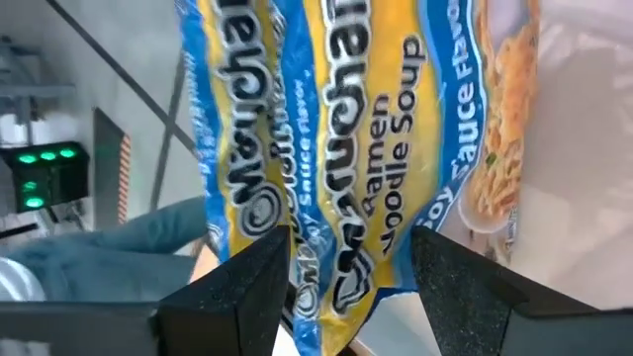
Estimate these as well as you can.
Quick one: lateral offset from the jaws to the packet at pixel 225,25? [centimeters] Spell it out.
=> Left by three centimetres.
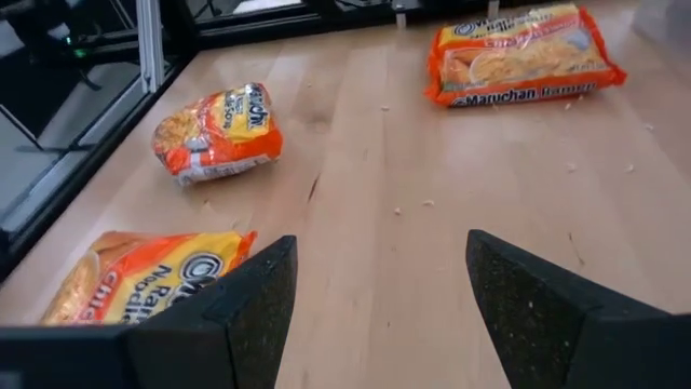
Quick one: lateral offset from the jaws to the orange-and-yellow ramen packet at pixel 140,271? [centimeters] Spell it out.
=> Left by twelve centimetres.
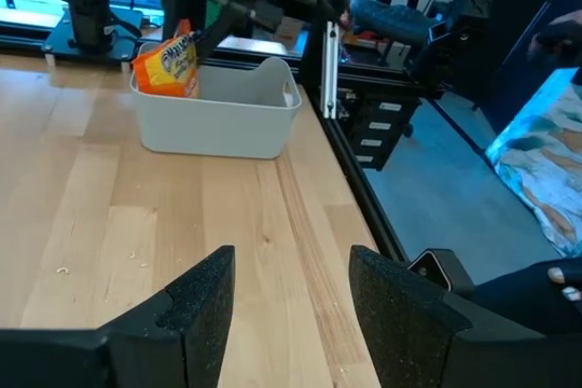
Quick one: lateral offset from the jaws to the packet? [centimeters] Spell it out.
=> Left by eleven centimetres.
